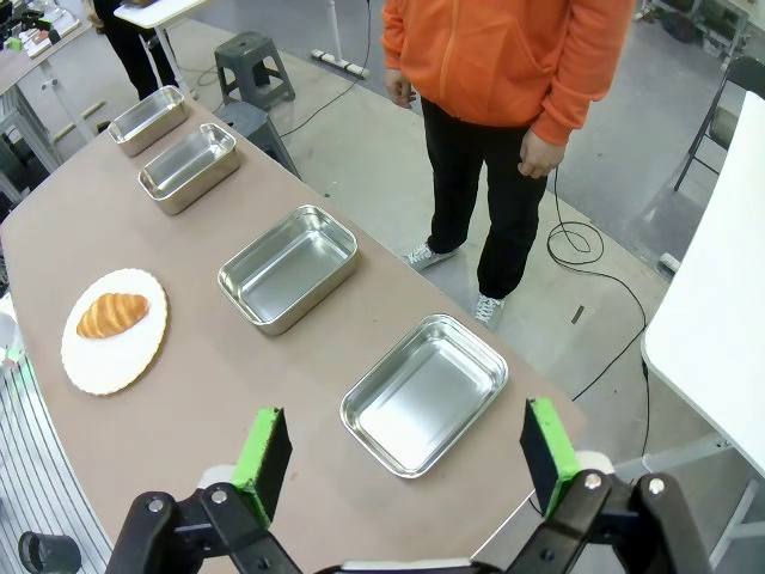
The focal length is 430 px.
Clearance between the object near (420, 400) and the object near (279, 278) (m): 0.125
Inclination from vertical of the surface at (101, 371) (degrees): 83
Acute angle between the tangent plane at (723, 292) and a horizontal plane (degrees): 1
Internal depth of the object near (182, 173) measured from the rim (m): 0.047
